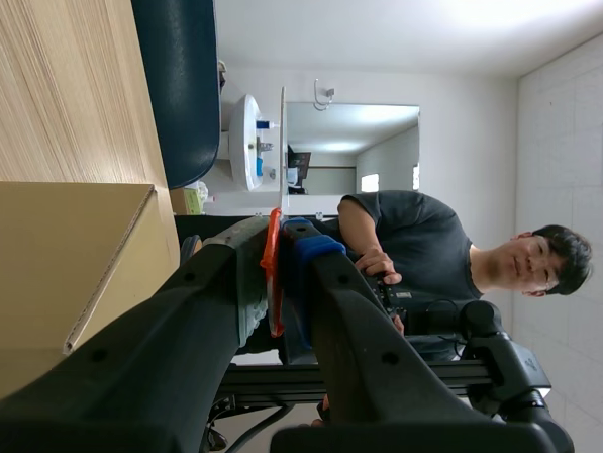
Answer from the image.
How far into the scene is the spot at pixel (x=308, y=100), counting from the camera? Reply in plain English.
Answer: The camera is separated from the spot at pixel (x=308, y=100) by 8.8 feet.
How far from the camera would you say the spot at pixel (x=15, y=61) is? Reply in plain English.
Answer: Looking through the camera, the spot at pixel (x=15, y=61) is about 0.8 feet away.
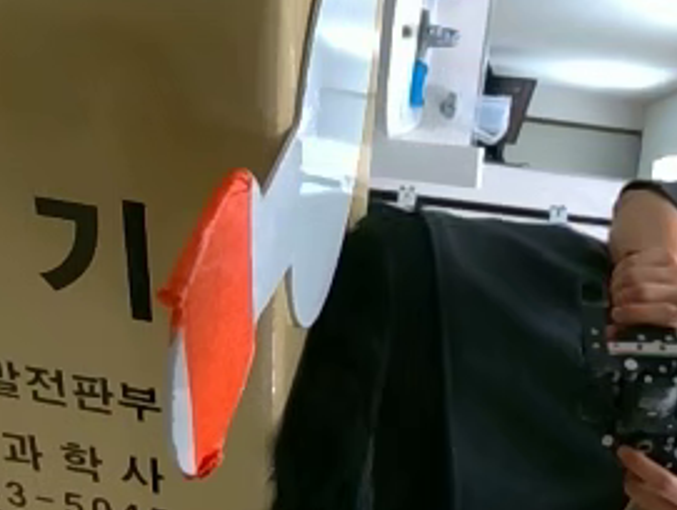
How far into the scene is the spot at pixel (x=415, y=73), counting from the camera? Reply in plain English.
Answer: The camera is separated from the spot at pixel (x=415, y=73) by 8.4 feet.
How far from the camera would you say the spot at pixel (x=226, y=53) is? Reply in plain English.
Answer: Looking through the camera, the spot at pixel (x=226, y=53) is about 0.4 feet away.
